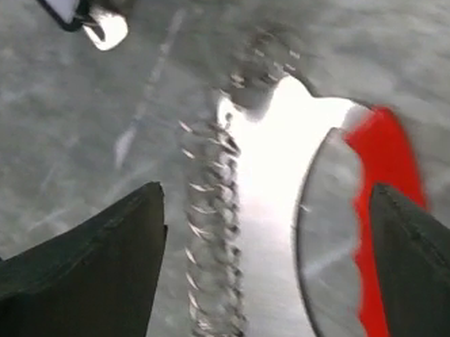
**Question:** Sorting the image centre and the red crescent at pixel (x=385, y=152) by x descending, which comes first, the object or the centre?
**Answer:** The object

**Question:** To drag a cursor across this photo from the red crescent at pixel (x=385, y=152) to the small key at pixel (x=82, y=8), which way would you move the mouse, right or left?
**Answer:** Left

